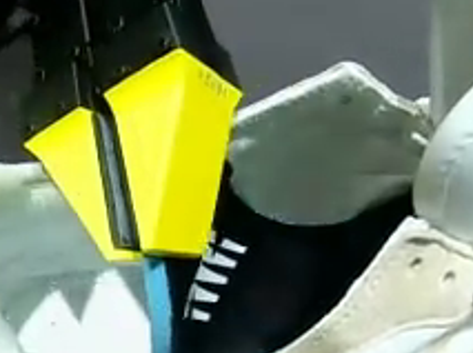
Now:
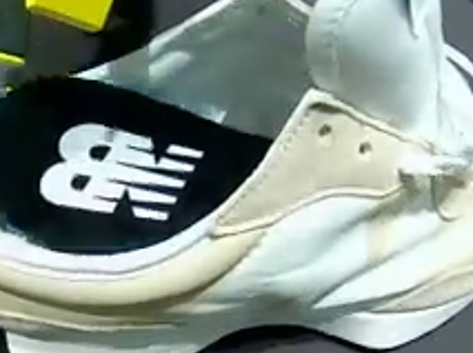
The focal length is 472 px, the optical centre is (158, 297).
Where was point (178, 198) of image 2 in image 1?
[221, 300]
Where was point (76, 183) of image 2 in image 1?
moved
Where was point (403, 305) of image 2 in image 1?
out of view
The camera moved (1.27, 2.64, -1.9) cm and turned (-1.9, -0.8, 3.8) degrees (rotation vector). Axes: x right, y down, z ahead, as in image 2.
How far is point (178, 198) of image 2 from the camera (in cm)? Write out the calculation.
Same point in image 1: (221, 300)
Lens distortion: small
Corrected for the turn = (221, 300) rotated by (1.9, 0.8, -3.8) degrees = (227, 280)
Disparity in y = 280 − 198 = 82 px
Pixels from centre = 280 − 297 = -17 px
Depth = (focal length × move down − pixels from centre × move ahead) ÷ disparity = (472 × 2.64 − (-17) × (-1.9)) ÷ 82 = (1246.08 − 32.3) ÷ 82 = 1213.78 ÷ 82 = 14.8 cm
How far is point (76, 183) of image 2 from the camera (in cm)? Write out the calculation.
Same point in image 1: it moved, so can't triangulate
Depth ≈ 14.0 cm
